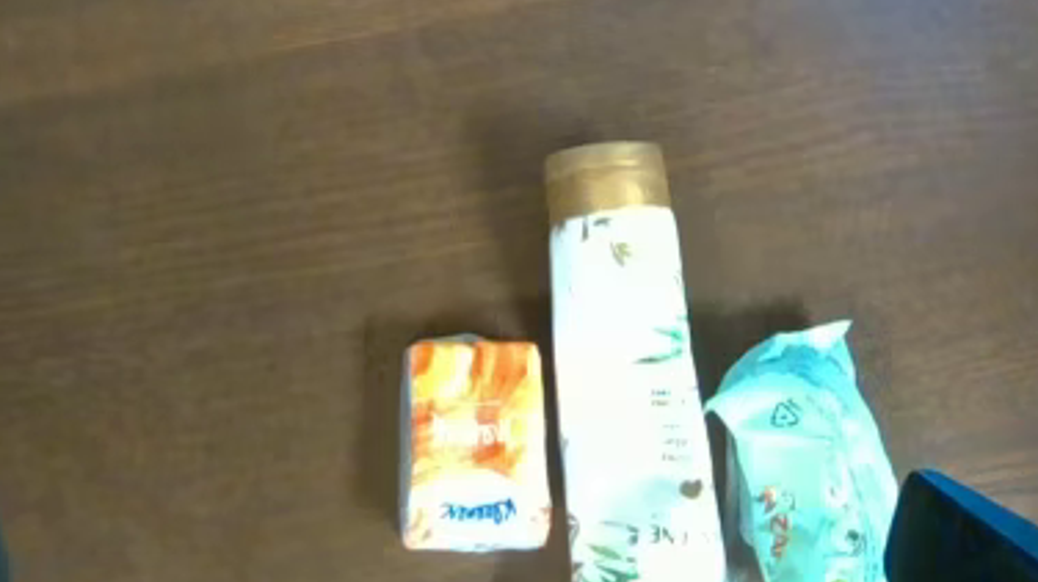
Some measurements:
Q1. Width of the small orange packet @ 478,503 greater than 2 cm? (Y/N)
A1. Y

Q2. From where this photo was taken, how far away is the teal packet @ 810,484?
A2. Around 31.3 cm.

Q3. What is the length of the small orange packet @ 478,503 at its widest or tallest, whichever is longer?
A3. It measures roughly 7.8 cm.

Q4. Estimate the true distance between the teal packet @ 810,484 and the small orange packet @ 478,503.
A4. About 11.8 cm.

